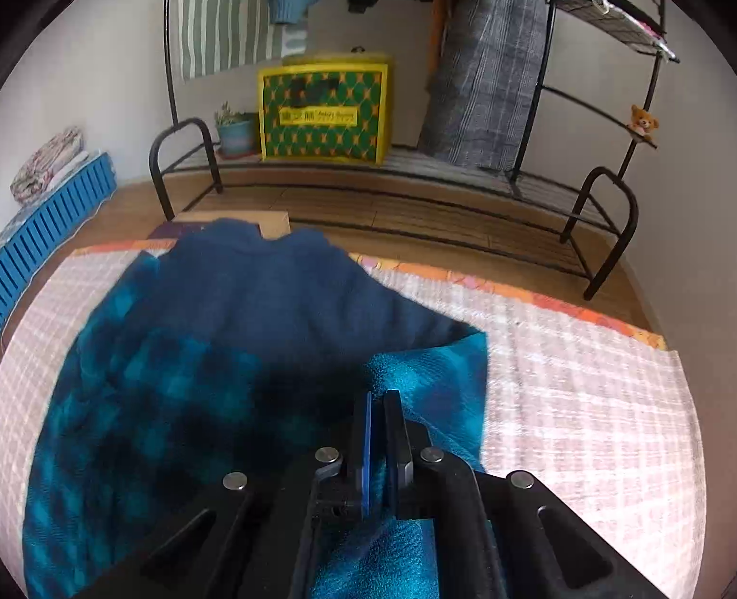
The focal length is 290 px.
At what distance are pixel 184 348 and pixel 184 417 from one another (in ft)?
0.20

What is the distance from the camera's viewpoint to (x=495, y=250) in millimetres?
849

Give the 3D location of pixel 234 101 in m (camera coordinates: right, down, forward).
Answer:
(-0.550, -0.826, 0.915)

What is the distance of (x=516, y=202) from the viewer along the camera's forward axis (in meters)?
1.06

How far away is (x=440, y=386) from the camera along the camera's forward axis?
0.19 metres

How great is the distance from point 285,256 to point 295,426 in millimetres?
162

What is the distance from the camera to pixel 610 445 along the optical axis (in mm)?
178

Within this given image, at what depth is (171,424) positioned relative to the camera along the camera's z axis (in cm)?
17.1

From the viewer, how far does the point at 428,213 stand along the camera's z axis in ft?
3.13

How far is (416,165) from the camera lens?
29.06 inches

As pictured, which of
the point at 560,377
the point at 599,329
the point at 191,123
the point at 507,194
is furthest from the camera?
the point at 191,123

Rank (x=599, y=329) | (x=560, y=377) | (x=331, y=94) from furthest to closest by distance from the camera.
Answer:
(x=331, y=94) > (x=599, y=329) > (x=560, y=377)

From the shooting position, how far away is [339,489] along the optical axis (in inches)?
2.55

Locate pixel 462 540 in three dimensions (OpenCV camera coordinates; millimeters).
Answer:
(19, 49, 42)

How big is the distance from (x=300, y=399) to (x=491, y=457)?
14.7 cm

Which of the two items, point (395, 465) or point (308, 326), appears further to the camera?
point (308, 326)

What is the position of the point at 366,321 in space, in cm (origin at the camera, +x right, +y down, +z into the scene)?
(-0.2, 1.8, 24.9)

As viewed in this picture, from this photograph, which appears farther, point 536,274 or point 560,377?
point 536,274

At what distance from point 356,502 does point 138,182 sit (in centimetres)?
204.3

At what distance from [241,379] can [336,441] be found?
146 millimetres

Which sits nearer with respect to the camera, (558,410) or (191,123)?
(558,410)

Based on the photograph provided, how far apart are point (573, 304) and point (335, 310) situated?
2.701 feet

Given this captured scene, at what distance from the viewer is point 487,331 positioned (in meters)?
0.26
